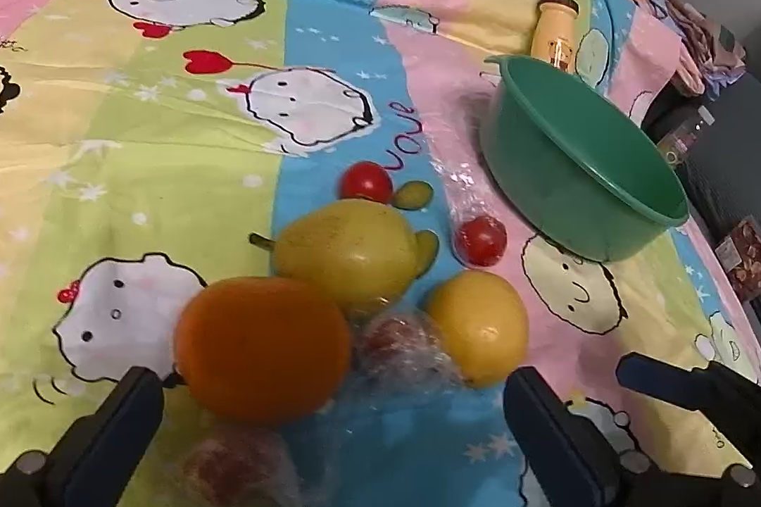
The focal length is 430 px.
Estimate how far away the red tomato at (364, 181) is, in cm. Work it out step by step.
Real size ~ 3.2 cm
Edges: (339, 178), (393, 185)
Size in the image = sqrt((393 - 339)**2 + (185 - 178)**2) = 54 px
Distance = focal length * real size / size in the image = 430 * 3.2 / 54 = 25.5 cm
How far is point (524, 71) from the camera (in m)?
0.343
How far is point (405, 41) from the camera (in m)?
0.450
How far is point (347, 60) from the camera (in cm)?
37.9
